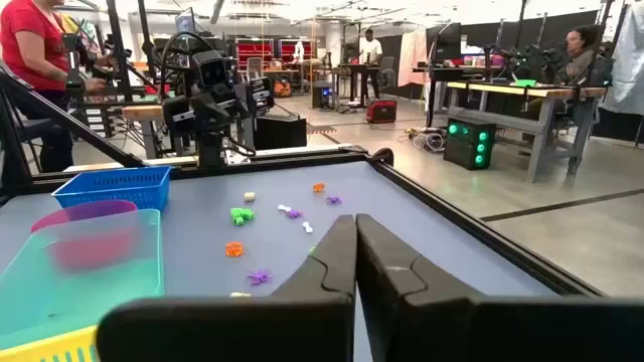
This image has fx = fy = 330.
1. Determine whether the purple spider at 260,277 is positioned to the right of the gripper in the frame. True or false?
False.
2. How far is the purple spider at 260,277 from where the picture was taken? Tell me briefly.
The camera is 37.2 centimeters from the purple spider at 260,277.
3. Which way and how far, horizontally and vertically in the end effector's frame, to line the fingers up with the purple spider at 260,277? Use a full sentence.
It's 7.9 centimeters left and 17.9 centimeters down in the gripper's frame.
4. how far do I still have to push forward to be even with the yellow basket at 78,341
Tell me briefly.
8.1 centimeters or so.
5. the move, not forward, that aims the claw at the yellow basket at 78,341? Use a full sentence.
Move 18.4 centimeters left and 13.5 centimeters down to align with the yellow basket at 78,341.
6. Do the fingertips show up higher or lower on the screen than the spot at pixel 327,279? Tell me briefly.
In the frame, the fingertips appear higher than the spot at pixel 327,279.
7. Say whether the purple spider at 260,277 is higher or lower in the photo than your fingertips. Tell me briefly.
In the photo, the purple spider at 260,277 appears lower than the fingertips.
